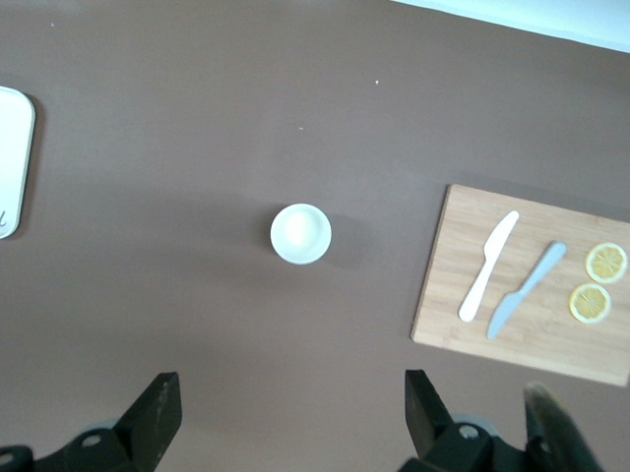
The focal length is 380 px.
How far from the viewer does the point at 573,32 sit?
1.731ft

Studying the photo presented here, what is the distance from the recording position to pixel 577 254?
538mm

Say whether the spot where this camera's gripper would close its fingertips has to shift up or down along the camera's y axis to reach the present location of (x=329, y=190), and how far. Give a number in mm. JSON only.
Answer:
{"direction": "up", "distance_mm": 128}

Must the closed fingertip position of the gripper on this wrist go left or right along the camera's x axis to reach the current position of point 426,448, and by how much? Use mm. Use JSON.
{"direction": "right", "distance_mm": 44}

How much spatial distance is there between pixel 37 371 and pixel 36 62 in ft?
1.515

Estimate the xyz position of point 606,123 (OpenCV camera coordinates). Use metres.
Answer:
(0.413, -0.163, 0.538)

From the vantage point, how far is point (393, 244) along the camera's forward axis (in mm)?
559

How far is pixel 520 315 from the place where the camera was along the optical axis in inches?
21.58

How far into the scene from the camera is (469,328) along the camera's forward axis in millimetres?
553

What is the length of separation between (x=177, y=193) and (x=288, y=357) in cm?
29.5

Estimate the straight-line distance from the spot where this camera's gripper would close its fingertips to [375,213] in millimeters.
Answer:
414

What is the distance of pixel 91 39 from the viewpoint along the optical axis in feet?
1.767

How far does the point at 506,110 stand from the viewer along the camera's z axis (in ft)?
1.768

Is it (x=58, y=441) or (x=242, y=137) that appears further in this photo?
(x=58, y=441)

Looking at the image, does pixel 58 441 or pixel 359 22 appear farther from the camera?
pixel 58 441

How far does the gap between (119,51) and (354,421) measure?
2.125 ft

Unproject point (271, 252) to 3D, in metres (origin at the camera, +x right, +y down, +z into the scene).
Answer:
(-0.068, 0.022, 0.563)

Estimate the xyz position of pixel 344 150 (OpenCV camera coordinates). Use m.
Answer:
(0.038, -0.125, 0.548)

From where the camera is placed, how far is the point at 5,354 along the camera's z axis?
1.908 ft

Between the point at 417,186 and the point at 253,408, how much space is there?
418mm

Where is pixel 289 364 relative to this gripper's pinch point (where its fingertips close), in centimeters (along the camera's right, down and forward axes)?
(-3.1, 13.2, 41.3)

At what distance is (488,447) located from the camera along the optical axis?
98mm

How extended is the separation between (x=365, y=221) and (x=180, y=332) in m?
0.324

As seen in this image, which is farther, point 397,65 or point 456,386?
point 456,386

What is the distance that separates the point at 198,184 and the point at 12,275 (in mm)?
319
